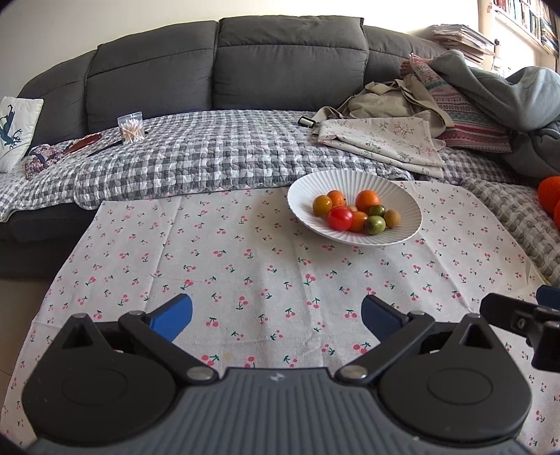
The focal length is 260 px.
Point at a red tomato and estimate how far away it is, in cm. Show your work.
Location: (341, 217)
Opposite edges: (327, 216), (353, 220)
Apparent size = √((353 - 327)² + (220 - 216)²) = 26 px
True size ≈ 3.7 cm
Distance = focal length × true size / apparent size = 260 × 3.7 / 26 = 37.0 cm
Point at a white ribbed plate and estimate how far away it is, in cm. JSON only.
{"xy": [306, 188], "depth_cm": 43.8}
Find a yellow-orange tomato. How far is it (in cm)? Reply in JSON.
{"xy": [360, 217], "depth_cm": 37.0}
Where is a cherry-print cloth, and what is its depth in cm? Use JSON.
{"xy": [277, 293], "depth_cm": 30.4}
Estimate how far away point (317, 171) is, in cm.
49.3
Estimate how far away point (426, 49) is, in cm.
80.1
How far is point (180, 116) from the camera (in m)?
0.793
